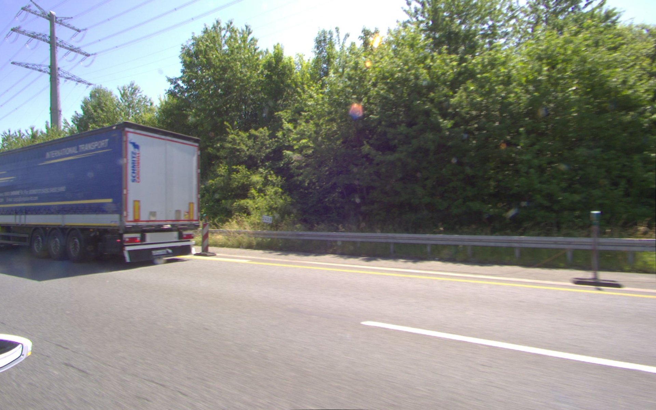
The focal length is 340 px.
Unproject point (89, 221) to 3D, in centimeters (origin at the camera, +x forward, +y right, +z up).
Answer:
(1034, -738, -30)

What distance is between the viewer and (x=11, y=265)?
10.2 meters

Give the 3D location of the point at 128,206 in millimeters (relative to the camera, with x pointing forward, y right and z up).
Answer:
(9280, -5521, 138)

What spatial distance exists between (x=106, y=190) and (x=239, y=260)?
4.36 meters

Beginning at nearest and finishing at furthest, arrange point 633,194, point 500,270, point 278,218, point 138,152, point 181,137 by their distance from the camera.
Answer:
point 500,270 < point 181,137 < point 138,152 < point 633,194 < point 278,218

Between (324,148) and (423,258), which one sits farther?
(324,148)

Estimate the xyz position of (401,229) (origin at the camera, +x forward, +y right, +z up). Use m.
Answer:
(16.01, 3.48, -0.82)

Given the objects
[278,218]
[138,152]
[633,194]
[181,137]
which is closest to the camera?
[181,137]

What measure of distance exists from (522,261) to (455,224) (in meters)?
5.27

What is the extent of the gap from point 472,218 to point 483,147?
3.23 meters

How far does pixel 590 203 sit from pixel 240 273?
1154 cm

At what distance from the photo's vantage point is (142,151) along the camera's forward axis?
9356 mm

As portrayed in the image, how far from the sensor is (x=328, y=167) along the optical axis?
1989 centimetres

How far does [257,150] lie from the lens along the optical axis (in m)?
20.4

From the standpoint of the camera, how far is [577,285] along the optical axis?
273 inches

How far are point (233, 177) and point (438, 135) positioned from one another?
1192 centimetres

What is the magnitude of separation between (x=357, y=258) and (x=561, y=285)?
240 inches

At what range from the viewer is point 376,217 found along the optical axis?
1792cm

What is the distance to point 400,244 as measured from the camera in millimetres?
12504

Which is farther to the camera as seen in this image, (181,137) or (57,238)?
(57,238)

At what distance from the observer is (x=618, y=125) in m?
11.3

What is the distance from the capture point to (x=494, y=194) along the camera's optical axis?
517 inches

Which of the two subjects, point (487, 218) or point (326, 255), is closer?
point (326, 255)
